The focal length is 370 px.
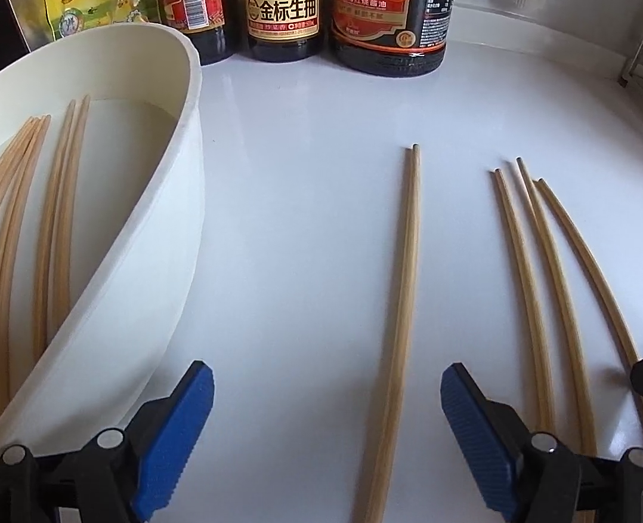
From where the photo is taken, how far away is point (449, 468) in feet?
0.403

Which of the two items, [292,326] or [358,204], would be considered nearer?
[292,326]

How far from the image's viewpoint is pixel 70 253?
0.147m

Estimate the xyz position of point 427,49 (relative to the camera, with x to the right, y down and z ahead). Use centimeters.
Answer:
(8.2, -16.6, 24.3)

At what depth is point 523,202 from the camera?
0.195 meters

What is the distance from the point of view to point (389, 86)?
10.04 inches

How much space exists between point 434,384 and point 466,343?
0.025 metres

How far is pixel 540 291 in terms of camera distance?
0.538 feet

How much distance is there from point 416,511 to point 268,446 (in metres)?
0.064

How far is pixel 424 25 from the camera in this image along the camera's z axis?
22.2 centimetres

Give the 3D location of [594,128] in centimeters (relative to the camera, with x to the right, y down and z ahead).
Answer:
(24.5, -12.2, 24.6)

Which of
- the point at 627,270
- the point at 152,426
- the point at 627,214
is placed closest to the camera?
the point at 152,426

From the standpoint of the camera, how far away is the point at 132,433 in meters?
0.073

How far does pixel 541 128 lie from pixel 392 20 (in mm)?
141

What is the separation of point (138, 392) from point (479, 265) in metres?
0.164

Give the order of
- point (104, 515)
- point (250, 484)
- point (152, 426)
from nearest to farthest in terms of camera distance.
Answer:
point (104, 515), point (152, 426), point (250, 484)

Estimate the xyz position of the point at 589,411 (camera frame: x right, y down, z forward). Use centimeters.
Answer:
(12.2, 6.8, 12.4)

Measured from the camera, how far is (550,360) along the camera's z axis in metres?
0.144

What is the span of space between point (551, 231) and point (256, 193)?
172 millimetres

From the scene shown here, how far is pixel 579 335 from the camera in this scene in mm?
150

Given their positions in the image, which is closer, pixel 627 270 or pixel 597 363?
pixel 597 363

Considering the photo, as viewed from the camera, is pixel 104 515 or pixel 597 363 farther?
pixel 597 363

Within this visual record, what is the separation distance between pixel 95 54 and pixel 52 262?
5.92 inches
